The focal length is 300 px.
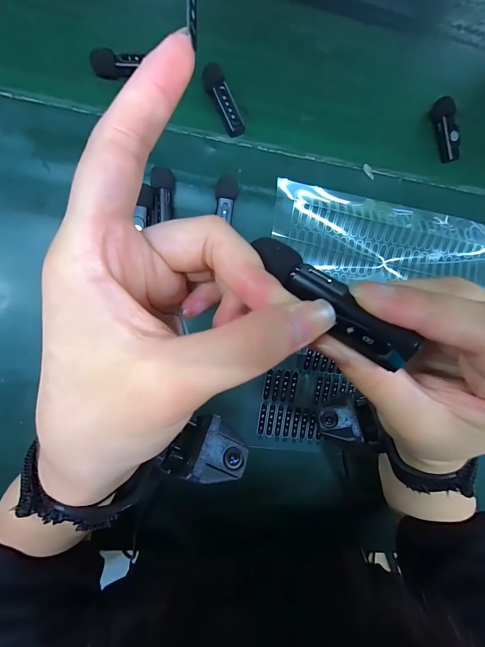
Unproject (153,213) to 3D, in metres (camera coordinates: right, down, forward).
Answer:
(-0.080, -0.099, 0.273)

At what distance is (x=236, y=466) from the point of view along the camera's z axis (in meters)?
0.149

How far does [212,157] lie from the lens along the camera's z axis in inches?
11.36

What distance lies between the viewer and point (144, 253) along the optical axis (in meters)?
0.094

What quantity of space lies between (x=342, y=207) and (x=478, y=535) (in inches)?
11.66

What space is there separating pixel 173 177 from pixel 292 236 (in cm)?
12.3

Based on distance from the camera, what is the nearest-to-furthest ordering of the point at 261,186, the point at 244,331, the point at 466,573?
the point at 244,331
the point at 466,573
the point at 261,186

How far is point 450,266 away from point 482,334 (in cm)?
28.7

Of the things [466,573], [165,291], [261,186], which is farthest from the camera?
[261,186]

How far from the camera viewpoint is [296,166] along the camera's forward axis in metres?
0.309

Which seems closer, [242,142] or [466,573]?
[466,573]

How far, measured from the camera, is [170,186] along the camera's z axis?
27.8 centimetres

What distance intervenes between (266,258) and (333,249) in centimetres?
22.9

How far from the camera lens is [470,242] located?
0.316m

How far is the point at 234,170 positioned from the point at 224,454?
25.7cm

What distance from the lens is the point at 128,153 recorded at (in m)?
0.086

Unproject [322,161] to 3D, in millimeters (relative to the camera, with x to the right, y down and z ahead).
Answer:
(83, -168, 314)

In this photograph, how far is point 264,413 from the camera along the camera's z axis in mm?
310

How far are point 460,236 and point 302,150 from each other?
18.6 cm

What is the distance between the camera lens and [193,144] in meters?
0.283

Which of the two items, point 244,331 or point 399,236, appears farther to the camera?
point 399,236

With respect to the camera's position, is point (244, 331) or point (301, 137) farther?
point (301, 137)

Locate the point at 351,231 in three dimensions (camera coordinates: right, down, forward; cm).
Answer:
(11.0, -9.2, 30.4)
